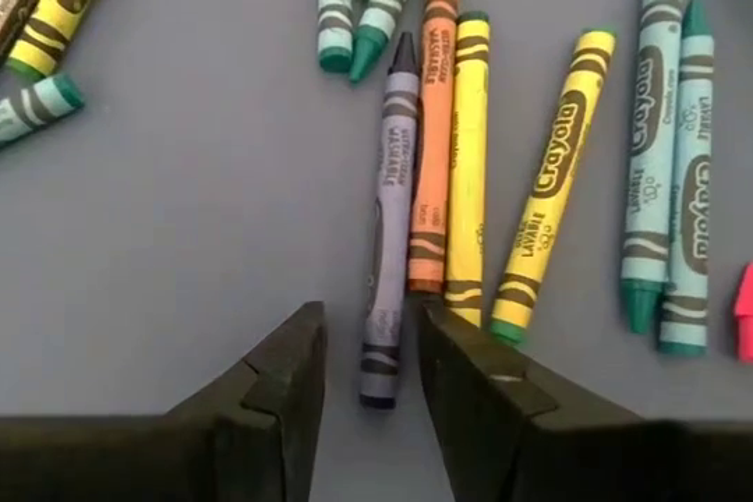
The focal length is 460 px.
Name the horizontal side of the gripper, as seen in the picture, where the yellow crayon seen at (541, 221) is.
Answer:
right
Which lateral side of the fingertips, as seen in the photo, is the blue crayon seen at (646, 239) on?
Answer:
right
